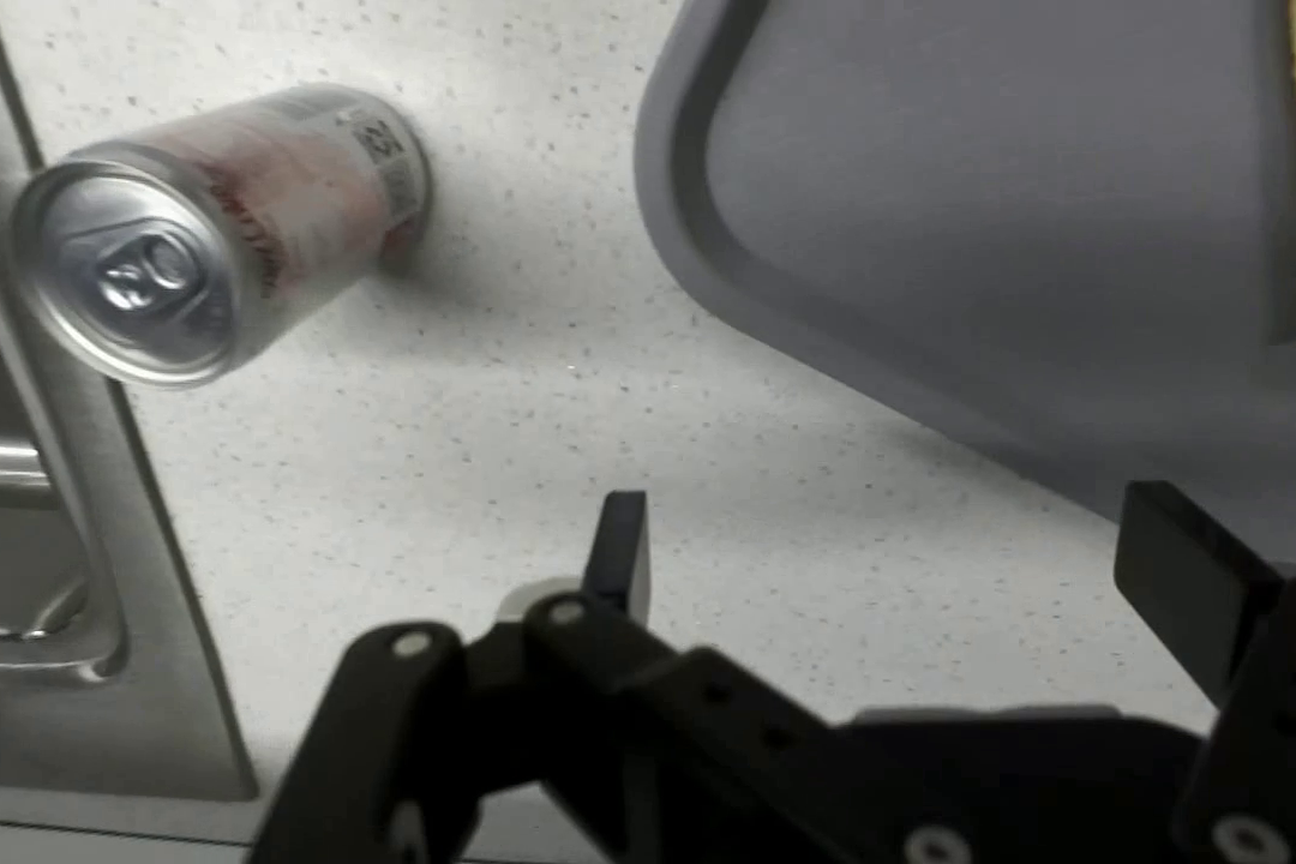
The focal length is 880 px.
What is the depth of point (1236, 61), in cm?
24.6
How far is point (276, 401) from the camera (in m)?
0.331
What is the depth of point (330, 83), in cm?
27.2
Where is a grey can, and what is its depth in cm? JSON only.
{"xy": [243, 227], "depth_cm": 19.3}
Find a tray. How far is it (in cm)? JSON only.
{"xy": [963, 179], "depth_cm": 26.9}
